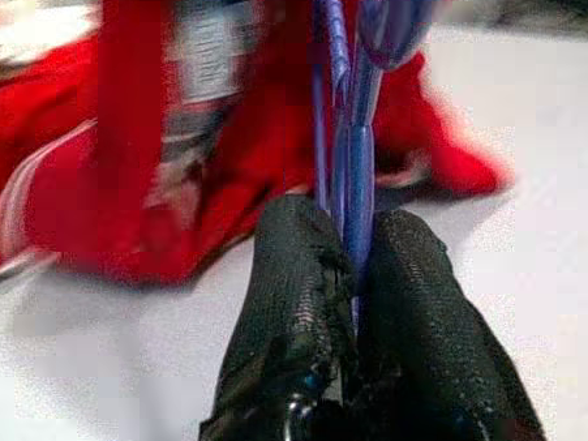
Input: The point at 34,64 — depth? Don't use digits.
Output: Forty-nine centimetres.
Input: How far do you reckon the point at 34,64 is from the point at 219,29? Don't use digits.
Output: Thirty-six centimetres.
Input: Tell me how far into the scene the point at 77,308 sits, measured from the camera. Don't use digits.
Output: Twenty-six centimetres.
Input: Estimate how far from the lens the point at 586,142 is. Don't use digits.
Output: Thirty-eight centimetres.
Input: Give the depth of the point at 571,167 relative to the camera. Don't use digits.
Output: Thirty-five centimetres.
